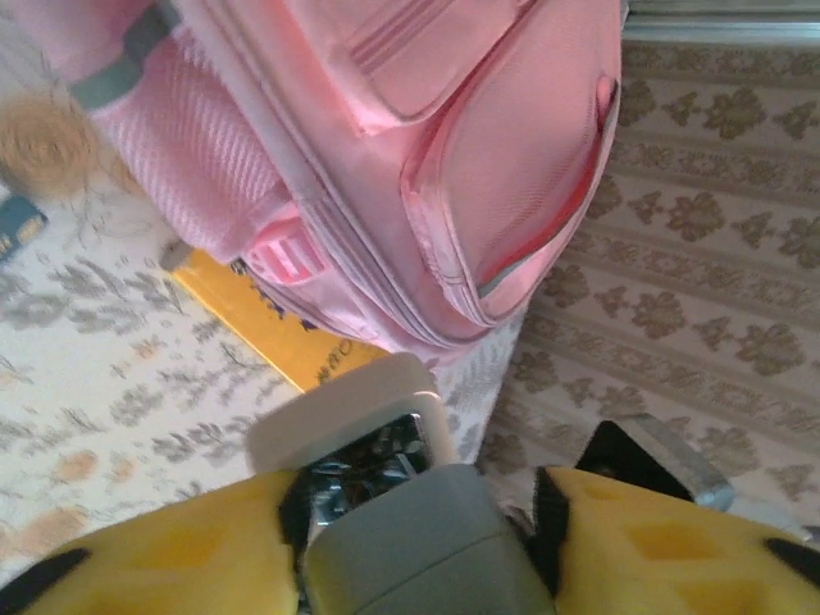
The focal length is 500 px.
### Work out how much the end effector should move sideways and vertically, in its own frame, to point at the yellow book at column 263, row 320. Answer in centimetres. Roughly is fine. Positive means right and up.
(-10, -7)

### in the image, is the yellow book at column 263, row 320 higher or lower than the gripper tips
higher

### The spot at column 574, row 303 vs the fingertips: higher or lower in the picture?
higher

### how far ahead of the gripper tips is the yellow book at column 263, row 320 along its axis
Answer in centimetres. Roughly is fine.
21

